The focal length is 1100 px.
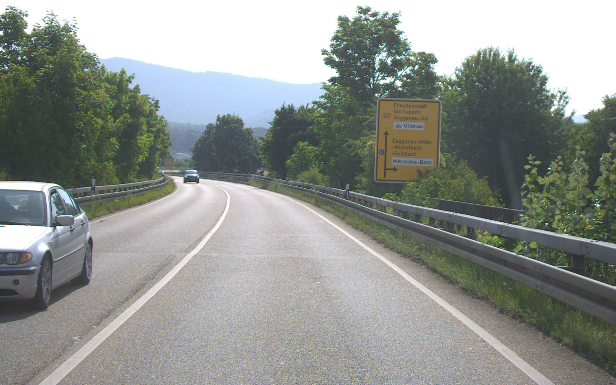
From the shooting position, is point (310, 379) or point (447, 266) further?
point (447, 266)

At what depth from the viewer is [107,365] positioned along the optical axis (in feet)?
28.7

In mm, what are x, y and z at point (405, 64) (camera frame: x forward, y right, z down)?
(56507, 5123, -6362)

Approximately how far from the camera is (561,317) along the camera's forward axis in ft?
34.8

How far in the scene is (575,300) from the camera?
9.85 metres

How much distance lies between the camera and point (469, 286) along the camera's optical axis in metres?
14.4

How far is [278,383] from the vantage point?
316 inches

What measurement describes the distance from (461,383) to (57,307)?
6.06 meters

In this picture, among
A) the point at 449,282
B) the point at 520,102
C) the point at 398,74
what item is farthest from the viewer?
the point at 520,102

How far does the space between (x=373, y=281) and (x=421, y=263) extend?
142 inches

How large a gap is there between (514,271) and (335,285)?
3.55 m

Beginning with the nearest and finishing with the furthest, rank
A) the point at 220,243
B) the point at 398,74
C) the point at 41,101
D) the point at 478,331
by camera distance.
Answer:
the point at 478,331 → the point at 220,243 → the point at 41,101 → the point at 398,74

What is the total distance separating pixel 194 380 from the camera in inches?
325

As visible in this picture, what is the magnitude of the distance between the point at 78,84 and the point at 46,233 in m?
25.3

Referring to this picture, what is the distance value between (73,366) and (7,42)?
3442 centimetres

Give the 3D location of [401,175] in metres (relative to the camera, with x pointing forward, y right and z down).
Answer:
(39.61, 3.45, -0.49)

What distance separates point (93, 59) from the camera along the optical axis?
40.3 m

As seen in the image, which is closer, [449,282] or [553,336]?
[553,336]

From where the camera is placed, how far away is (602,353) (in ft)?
29.7

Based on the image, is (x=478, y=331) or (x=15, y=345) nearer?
(x=15, y=345)

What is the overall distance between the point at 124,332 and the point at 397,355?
2803mm

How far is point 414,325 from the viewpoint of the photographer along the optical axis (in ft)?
36.9

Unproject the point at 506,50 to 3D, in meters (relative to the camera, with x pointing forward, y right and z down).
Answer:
(71.24, 13.01, -8.90)
